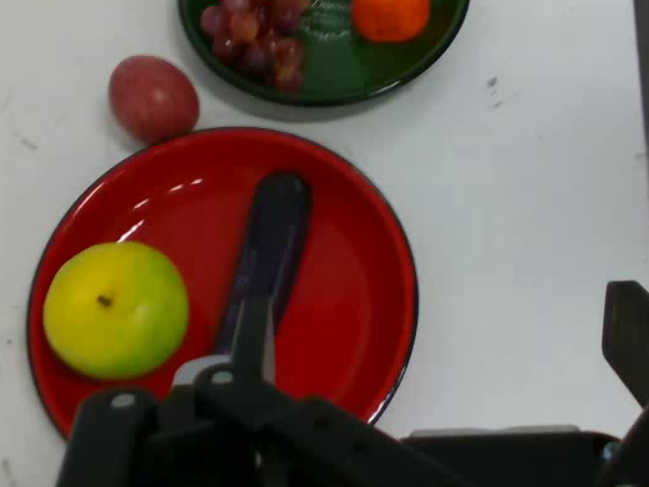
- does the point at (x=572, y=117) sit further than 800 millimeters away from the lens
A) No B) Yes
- A) No
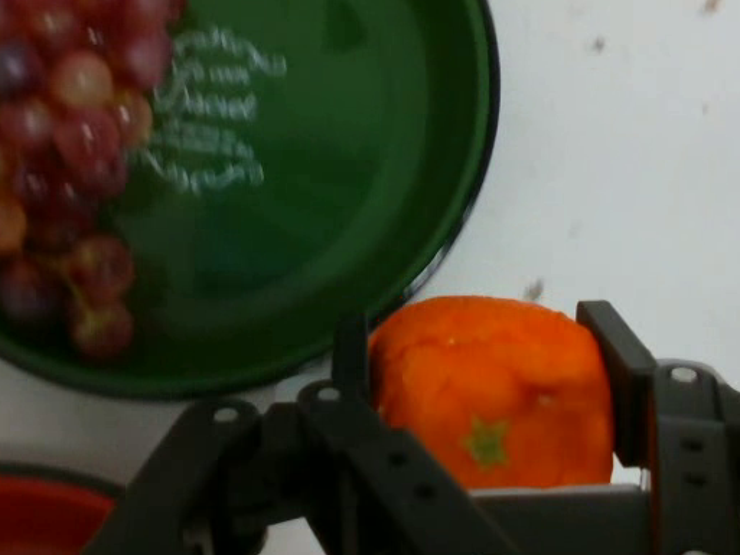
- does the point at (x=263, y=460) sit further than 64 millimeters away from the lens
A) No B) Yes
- B) Yes
